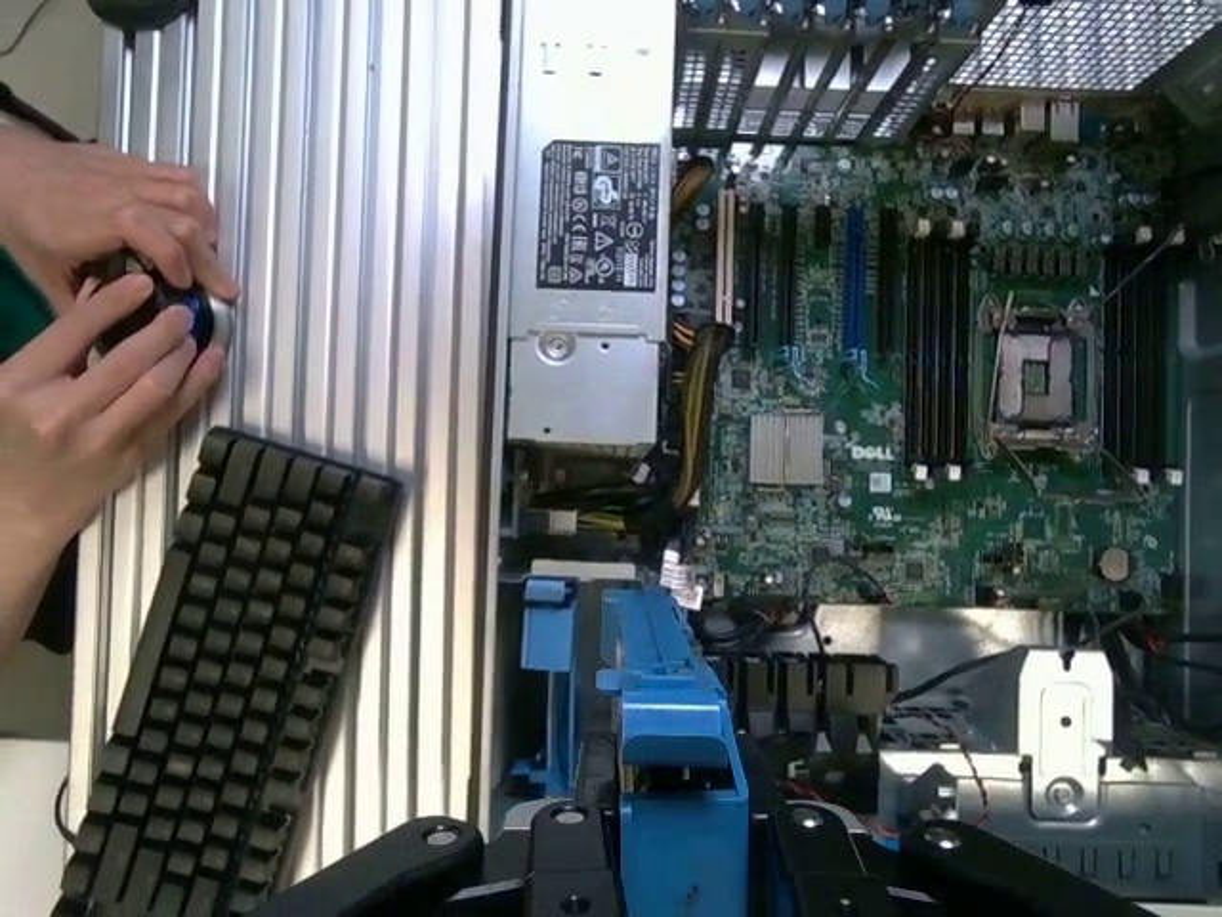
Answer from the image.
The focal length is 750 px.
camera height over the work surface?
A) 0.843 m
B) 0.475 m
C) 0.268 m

B) 0.475 m

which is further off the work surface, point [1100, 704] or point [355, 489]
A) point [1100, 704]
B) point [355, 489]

A) point [1100, 704]

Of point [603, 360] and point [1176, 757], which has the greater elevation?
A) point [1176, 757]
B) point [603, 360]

B) point [603, 360]

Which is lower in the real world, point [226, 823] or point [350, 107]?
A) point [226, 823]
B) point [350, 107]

B) point [350, 107]

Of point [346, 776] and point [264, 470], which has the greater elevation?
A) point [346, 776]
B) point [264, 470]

B) point [264, 470]

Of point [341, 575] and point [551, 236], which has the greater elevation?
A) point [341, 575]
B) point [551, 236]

B) point [551, 236]

